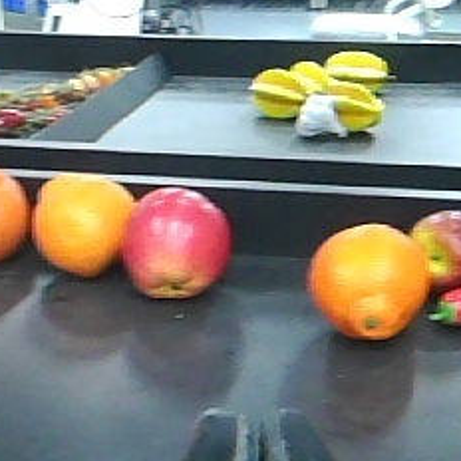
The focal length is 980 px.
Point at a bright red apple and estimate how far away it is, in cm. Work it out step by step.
Position in the image: (175, 245)
Edge pixels: (175, 187), (175, 297)
Span in pixels = 297 - 187 = 110 px
Real span: about 9.5 cm
Distance = focal length * real span / span in pixels = 980 * 9.5 / 110 = 84.6 cm
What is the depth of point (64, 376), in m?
0.735
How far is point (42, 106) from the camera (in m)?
1.449
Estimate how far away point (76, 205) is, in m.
0.884
